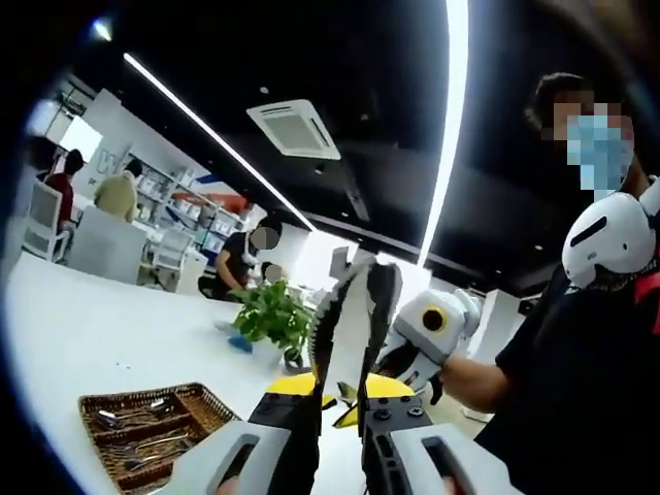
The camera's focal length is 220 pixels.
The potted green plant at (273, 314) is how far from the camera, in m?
Depth: 0.766 m.

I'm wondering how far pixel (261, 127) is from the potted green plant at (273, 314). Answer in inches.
Roughly 92.6 in in a straight line.

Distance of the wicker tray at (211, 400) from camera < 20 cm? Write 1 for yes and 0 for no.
0

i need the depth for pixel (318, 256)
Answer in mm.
That's 6144 mm.

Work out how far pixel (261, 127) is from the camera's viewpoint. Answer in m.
That's 2.046 m.

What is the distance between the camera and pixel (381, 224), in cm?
Close to 455.6 cm.

